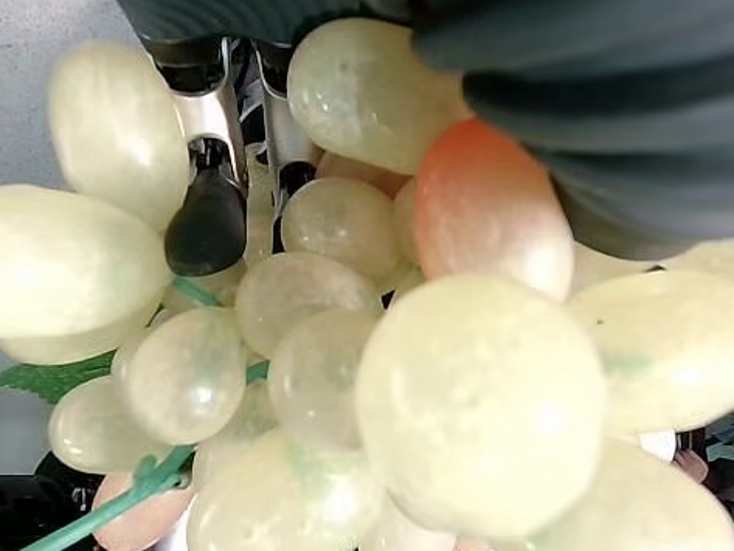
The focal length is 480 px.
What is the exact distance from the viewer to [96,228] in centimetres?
8.7

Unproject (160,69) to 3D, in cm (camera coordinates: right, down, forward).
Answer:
(-3.8, -3.8, 9.0)

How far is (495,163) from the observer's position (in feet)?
0.238

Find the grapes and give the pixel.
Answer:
(461, 404)

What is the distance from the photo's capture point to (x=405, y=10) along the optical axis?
2.48 inches

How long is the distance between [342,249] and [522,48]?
51 mm

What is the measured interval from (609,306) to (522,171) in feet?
0.096

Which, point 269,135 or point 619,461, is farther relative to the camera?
point 269,135

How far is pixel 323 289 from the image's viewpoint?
3.56 inches

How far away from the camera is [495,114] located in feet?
0.207

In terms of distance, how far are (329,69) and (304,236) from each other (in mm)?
32

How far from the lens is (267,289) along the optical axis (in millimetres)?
91

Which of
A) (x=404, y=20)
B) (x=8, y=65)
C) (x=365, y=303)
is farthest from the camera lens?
(x=8, y=65)

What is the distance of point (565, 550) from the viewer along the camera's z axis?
0.228 ft

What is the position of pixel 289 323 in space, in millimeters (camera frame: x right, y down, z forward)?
(-15, 9, 90)

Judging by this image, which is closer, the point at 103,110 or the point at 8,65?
the point at 103,110

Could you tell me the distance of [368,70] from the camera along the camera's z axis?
0.081 m

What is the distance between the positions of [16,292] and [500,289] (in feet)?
0.246
